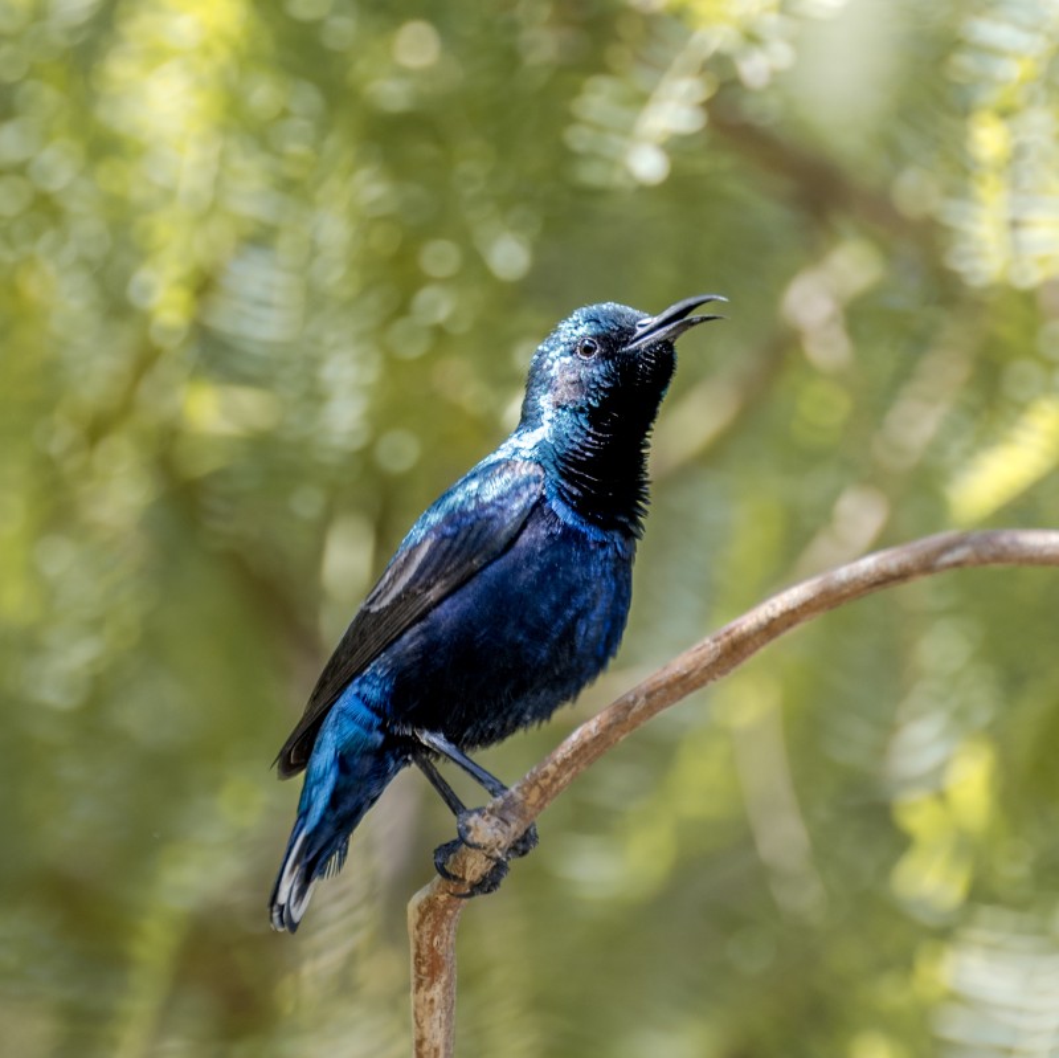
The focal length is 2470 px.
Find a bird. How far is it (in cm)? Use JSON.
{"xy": [491, 596], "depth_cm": 30.6}
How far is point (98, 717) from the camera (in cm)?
41.5
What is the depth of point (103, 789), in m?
0.410
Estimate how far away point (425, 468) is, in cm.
40.5
